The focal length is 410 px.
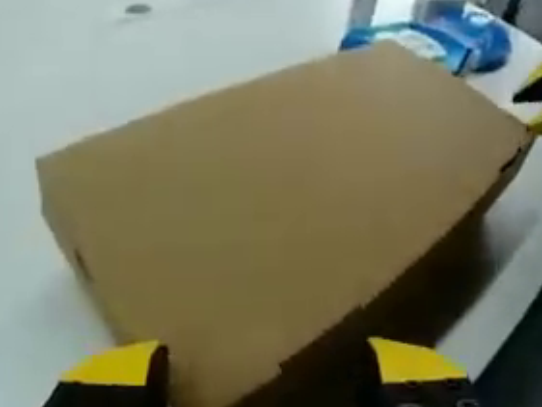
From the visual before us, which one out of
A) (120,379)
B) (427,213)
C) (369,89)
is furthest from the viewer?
(369,89)

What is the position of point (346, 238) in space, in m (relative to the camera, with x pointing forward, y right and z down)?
(0.180, 0.033, 0.016)

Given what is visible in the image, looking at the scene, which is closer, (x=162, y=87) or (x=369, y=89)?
(x=369, y=89)

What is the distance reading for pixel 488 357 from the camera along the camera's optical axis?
233mm

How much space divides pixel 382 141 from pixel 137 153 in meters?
0.136

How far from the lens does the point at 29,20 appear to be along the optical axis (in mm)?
500

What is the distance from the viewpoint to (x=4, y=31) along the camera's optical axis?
18.54 inches

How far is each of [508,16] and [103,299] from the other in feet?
4.088

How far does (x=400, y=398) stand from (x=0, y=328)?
24.2cm

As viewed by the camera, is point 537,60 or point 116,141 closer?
point 116,141

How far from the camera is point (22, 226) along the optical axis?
0.266 m

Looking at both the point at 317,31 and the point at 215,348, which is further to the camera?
the point at 317,31

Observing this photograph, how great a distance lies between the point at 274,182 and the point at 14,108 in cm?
32.2

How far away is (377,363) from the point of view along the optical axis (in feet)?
0.326

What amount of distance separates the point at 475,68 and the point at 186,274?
0.537 m

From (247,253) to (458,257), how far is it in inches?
7.80

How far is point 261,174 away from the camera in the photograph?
0.199m

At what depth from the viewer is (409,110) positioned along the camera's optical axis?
253 mm

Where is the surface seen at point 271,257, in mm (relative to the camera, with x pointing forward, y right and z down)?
(168, 0, 22)

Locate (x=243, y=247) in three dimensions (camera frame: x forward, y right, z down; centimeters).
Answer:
(16.9, -1.1, 1.9)

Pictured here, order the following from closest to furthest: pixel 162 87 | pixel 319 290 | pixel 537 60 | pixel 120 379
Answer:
pixel 120 379 < pixel 319 290 < pixel 162 87 < pixel 537 60

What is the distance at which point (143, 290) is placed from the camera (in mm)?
150

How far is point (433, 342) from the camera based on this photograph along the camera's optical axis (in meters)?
0.242
